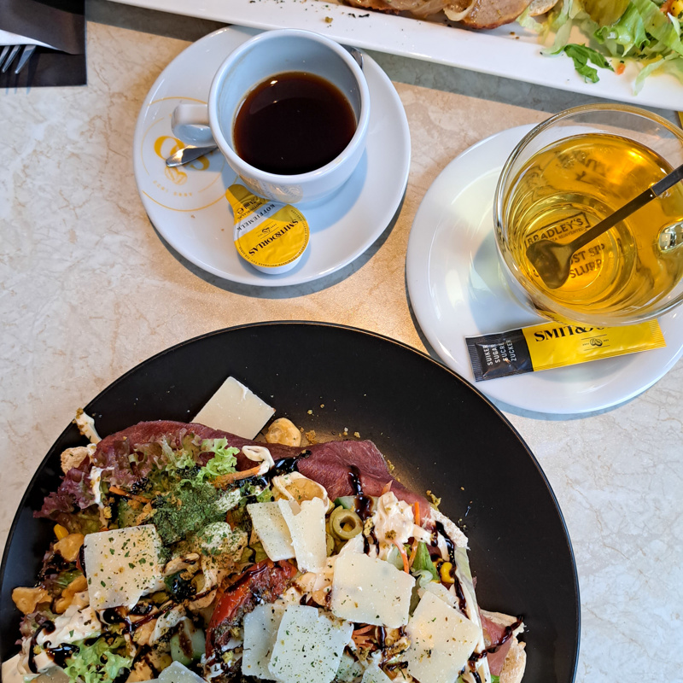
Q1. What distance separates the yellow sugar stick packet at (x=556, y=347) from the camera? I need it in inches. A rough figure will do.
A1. 16 in from the camera.

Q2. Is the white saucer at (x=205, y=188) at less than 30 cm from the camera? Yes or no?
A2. No

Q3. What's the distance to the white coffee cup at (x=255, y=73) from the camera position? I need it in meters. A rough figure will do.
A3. Roughly 0.41 m from the viewpoint.

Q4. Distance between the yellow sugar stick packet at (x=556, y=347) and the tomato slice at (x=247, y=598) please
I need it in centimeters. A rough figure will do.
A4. Roughly 20 cm in a straight line.

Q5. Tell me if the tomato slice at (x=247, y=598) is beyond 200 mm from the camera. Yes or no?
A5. Yes

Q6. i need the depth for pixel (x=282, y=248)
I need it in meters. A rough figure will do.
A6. About 0.41 m.

